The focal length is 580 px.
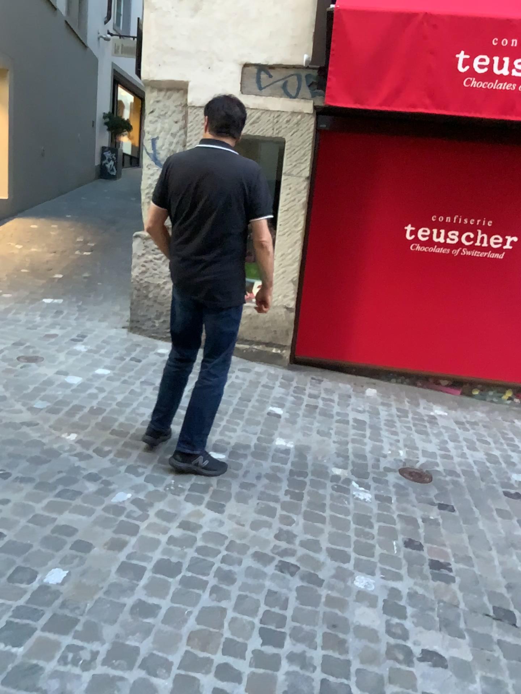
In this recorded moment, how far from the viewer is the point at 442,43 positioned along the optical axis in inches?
133

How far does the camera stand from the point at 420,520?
271 centimetres

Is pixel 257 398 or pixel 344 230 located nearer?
pixel 257 398

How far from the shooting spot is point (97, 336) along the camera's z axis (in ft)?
15.0

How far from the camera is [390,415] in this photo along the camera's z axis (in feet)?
13.3

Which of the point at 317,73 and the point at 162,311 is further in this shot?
the point at 162,311

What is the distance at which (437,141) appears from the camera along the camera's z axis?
14.3 ft

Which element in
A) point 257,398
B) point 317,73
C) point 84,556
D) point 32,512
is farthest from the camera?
point 317,73

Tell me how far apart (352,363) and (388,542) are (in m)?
2.43

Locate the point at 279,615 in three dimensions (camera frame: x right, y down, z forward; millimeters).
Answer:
(66, 906, 1909)

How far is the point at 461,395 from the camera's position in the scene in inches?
183

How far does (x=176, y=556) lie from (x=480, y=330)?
3.36m

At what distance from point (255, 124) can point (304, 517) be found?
3.01 m

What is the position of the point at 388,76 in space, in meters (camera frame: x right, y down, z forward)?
(0.76, -1.57, 3.46)

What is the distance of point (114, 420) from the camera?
322 centimetres

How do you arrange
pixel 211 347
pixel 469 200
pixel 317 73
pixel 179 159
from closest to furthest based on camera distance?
pixel 179 159
pixel 211 347
pixel 317 73
pixel 469 200

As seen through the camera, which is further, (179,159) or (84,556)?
(179,159)

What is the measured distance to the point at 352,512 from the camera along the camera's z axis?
268 cm

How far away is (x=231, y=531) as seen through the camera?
7.73 feet

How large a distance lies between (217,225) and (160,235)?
0.35 metres

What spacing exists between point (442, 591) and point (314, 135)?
10.9ft

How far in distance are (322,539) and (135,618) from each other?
0.90 metres

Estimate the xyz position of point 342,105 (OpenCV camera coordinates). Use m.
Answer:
(0.50, -1.42, 3.53)
